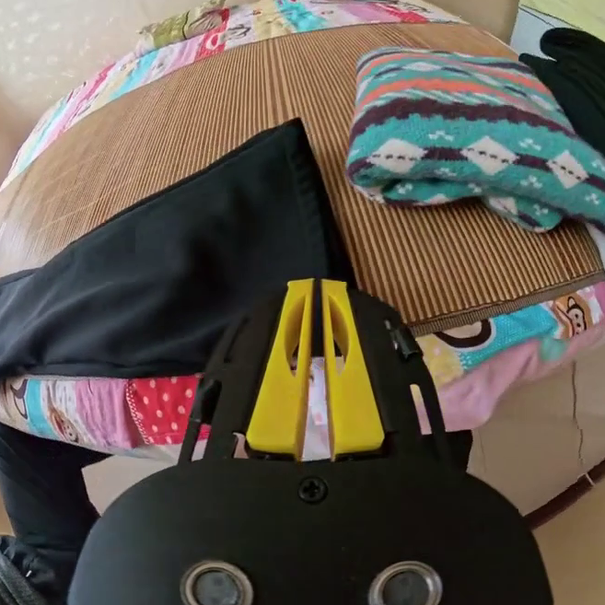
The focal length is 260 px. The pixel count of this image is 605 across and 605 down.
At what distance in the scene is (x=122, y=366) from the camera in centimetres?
22.3

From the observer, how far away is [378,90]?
18.4 centimetres

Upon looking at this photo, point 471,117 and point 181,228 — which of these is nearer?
point 471,117

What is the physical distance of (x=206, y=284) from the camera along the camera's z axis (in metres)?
0.229

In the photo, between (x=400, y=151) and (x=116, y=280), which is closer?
(x=400, y=151)

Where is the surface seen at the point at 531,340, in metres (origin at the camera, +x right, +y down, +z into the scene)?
(0.193, 0.034, 0.165)

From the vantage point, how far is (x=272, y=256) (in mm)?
228

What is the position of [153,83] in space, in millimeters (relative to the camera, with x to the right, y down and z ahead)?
(-413, -583, 475)

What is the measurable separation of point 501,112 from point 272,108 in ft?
1.036

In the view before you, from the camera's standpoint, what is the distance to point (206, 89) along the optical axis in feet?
1.266

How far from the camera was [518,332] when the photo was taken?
6.63 inches

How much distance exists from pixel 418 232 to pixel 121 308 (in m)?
0.311

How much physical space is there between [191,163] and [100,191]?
0.653ft

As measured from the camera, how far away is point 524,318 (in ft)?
0.575

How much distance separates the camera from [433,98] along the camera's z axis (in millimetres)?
156

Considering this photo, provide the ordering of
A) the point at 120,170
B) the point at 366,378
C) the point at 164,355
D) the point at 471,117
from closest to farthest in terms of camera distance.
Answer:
1. the point at 366,378
2. the point at 471,117
3. the point at 164,355
4. the point at 120,170

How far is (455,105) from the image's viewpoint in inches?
5.89

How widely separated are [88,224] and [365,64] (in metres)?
0.466

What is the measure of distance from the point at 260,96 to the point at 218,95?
95 mm

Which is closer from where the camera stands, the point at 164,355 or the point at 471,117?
the point at 471,117

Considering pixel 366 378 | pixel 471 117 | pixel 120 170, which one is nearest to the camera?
pixel 366 378

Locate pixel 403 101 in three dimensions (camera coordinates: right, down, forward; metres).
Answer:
(0.082, -0.163, 0.162)

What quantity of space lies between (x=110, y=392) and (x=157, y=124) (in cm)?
45.7
